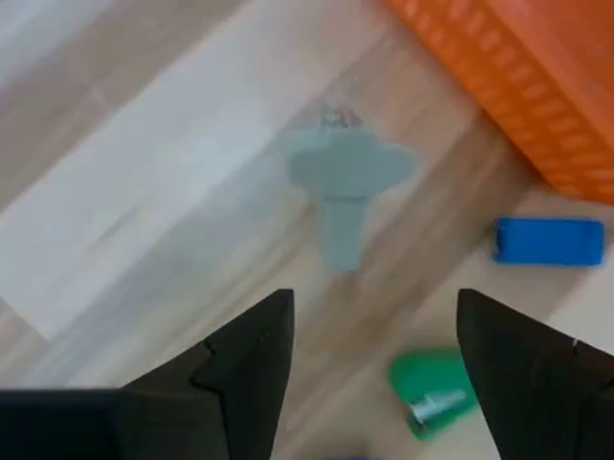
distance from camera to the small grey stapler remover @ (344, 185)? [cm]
~12.8 cm
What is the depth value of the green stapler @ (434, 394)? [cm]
~14.7 cm
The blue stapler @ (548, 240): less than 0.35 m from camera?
yes
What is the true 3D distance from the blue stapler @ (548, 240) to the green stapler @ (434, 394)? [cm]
~7.1 cm
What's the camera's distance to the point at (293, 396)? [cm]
~15.8 cm
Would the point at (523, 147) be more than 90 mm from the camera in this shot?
yes
